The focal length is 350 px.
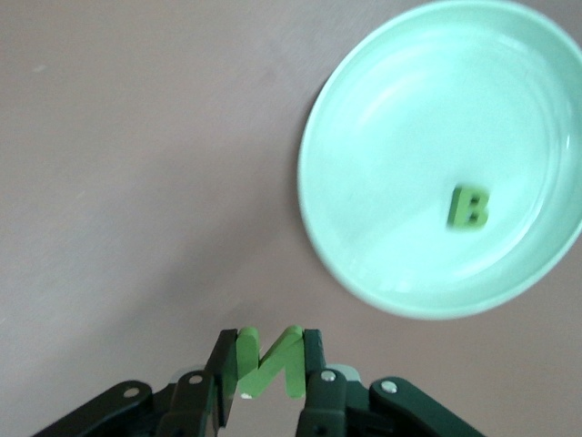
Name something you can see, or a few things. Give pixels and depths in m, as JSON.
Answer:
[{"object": "mint plate", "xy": [382, 137], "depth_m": 0.236}]

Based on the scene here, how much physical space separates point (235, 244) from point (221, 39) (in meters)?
0.135

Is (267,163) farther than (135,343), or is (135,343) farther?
(135,343)

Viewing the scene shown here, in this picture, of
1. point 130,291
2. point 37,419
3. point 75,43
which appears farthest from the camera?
point 37,419

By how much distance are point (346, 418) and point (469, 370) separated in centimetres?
24.1

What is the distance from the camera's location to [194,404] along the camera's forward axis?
0.328ft

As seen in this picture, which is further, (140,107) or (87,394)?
(87,394)

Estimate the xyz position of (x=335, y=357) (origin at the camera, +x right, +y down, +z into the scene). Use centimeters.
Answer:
(3.3, 10.9, 27.9)

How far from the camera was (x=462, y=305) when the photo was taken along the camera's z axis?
24.7cm

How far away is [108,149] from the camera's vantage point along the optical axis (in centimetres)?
23.2

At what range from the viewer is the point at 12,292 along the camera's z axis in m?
0.252

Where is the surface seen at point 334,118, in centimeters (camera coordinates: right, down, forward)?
(2.7, -6.5, 22.7)

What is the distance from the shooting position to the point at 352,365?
0.922ft

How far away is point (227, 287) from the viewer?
0.852 ft

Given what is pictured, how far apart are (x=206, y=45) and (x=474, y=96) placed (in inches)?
6.99

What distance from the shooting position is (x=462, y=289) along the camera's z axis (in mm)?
252

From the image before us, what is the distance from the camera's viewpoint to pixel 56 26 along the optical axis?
0.213 m

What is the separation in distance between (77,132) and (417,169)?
229 mm
